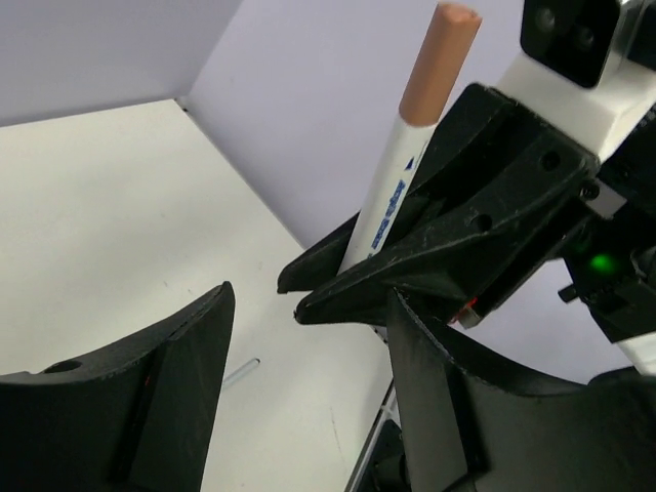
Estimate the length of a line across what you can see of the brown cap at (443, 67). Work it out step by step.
Actual span ≈ 1.2 cm
Endpoints: (417, 57), (458, 74)
Span in pixels = sqrt((458 - 417)^2 + (74 - 57)^2) = 44 px
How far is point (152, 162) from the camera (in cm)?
67.2
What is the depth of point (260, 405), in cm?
57.2
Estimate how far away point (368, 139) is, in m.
0.720
